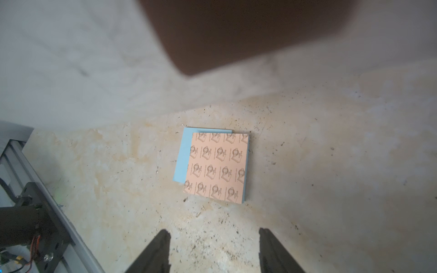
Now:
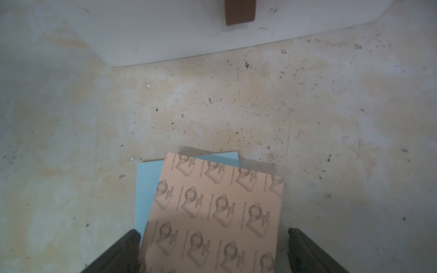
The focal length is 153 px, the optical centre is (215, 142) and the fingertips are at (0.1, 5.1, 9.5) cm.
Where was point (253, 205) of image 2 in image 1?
[234, 149]
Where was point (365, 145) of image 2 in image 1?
[308, 141]
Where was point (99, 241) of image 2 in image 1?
[163, 159]
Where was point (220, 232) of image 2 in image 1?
[220, 163]
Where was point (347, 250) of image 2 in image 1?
[273, 191]
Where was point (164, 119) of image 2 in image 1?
[201, 107]
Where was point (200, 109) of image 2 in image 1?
[220, 103]
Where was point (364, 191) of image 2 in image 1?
[295, 166]
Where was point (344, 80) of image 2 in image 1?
[312, 97]
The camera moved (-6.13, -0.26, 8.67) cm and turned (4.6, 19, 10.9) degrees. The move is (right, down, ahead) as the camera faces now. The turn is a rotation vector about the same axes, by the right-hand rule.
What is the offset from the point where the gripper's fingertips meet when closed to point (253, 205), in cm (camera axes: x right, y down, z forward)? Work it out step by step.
Match in image 1: (234, 149)
Lens distortion: small
Without the rotation = (234, 149) rotated by (-4.6, -19, -10.9) degrees = (185, 163)
Parallax in x = 185 − 253 = -68 px
Pixels from centre = 185 − 215 = -30 px
Depth = (focal length × move right − pixels from centre × move ahead) ÷ parallax = (153 × (-6.13) − (-30) × 8.67) ÷ (-68) = (-937.89 − (-260.1)) ÷ (-68) = -677.79 ÷ (-68) = 10.0 cm
Right of the camera ≈ 2.5 cm
Down from the camera ≈ 3.8 cm
Offset = (right, down, depth) − fingertips = (2.5, 3.8, 10.0) − (0.1, 5.1, 9.5) = (2.4, -1.3, 0.5) cm
Between the fingers? maybe
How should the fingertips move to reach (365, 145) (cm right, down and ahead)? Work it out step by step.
Match in image 1: (308, 141)
Lens distortion: small
Without the rotation = (308, 141) rotated by (-4.6, -19, -10.9) degrees = (248, 142)
Parallax in x = 248 − 365 = -117 px
Pixels from centre = 248 − 215 = 33 px
Depth = (focal length × move right − pixels from centre × move ahead) ÷ parallax = (153 × (-6.13) − 33 × 8.67) ÷ (-117) = (-937.89 − 286.11) ÷ (-117) = -1224 ÷ (-117) = 10.5 cm
Right of the camera = (x − centre x) × depth ÷ focal length = (365 − 215) × 10.5 ÷ 153 = 10.3 cm
Down from the camera = (y − centre y) × depth ÷ focal length = (145 − 142) × 10.5 ÷ 153 = 0.2 cm
Offset = (right, down, depth) − fingertips = (10.3, 0.2, 10.5) − (0.1, 5.1, 9.5) = (10.2, -4.9, 1.0) cm
Between the fingers? no
